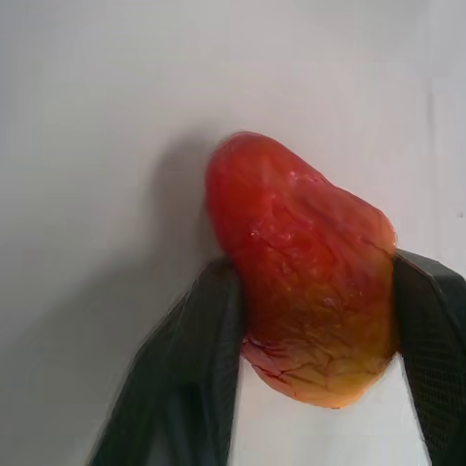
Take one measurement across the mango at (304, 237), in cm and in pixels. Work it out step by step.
Physical size ≈ 6.2 cm
Opposite edges: (281, 145), (346, 405)
Size in the image = √((346 − 281)² + (405 − 145)²) = 268 px
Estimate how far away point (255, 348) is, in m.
0.086
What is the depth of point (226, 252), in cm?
8.5
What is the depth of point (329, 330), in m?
0.080
